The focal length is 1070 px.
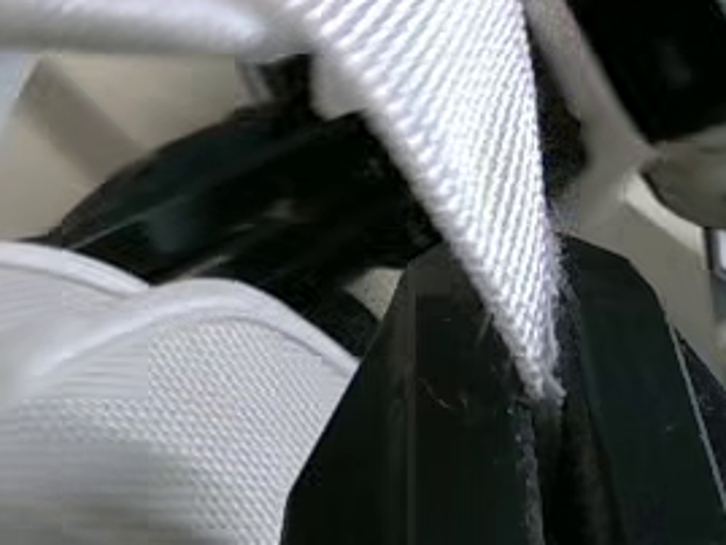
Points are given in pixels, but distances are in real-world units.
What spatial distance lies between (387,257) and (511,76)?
97 mm

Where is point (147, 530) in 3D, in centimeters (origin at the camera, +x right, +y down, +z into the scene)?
(-2.1, 2.5, 10.5)

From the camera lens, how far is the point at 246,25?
0.064 m

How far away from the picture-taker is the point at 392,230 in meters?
0.173

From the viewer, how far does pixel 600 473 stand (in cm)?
6.3

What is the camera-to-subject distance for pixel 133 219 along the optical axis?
14.5 centimetres

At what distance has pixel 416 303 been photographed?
0.075m

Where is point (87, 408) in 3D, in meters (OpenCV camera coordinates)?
(-0.028, 0.014, 0.110)

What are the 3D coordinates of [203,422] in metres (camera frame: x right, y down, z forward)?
(-0.017, 0.016, 0.118)

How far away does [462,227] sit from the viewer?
7.1 centimetres

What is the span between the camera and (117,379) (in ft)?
0.376

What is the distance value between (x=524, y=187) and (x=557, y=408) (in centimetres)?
1.7

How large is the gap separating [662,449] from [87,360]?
0.221ft

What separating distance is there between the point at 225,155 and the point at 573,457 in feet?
0.331

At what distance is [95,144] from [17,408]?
0.114 m

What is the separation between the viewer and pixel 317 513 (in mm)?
66

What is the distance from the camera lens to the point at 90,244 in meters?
0.141
